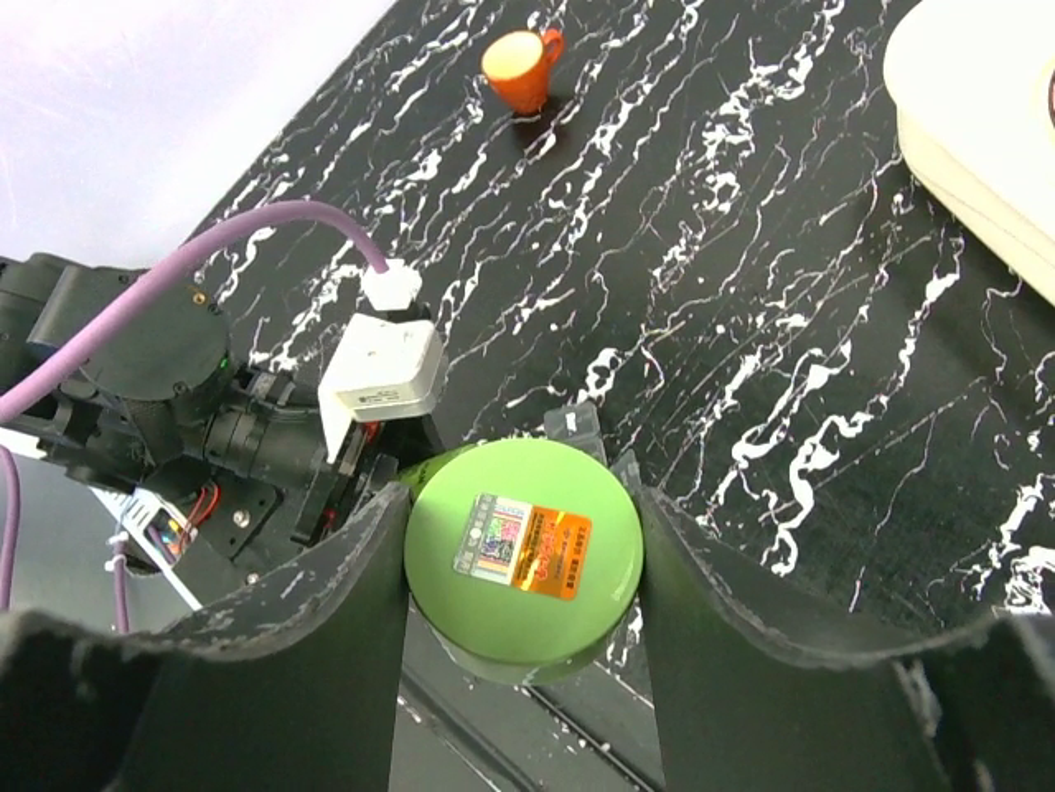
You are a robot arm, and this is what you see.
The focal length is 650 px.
**camera to the green lid at (503,626) distance pls
1. 12 centimetres 2. 18 centimetres 3. 26 centimetres 4. 38 centimetres**
1

**Give your best guess for how wide the green lid at (503,626) is.
1. 5 centimetres 2. 8 centimetres**
1

**camera to the orange cup at (518,61) distance pls
1. 18 centimetres 2. 33 centimetres 3. 61 centimetres 4. 113 centimetres**
3

